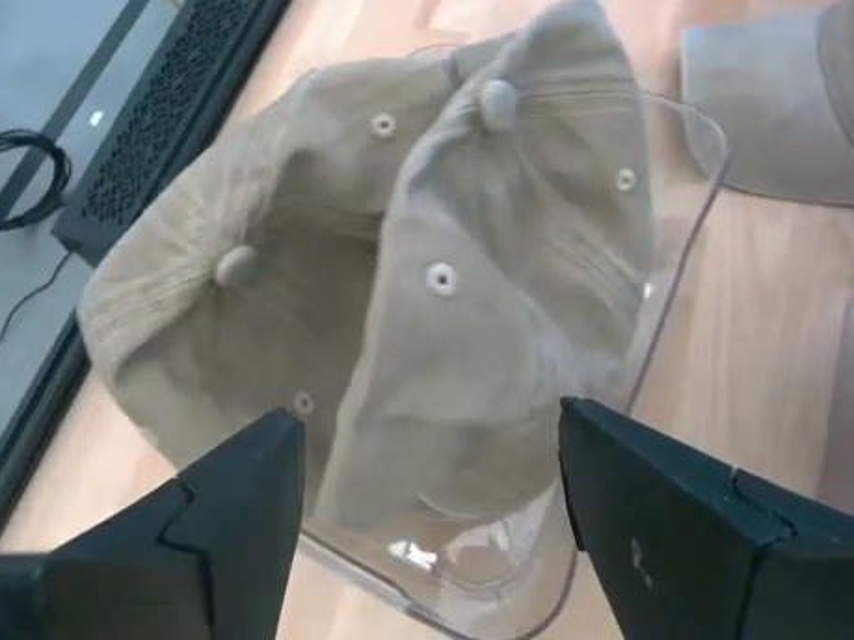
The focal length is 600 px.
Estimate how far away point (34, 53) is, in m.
1.911
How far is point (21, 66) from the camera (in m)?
1.896
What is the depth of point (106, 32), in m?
1.896
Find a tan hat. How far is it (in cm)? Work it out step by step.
Position in the image: (827, 88)
Edge pixels: (821, 12), (821, 201)
Apparent size = 201 - 12 = 189 px
Actual size ≈ 11.3 cm
Distance from the camera = focal length * actual size / apparent size = 600 * 11.3 / 189 = 35.9 cm
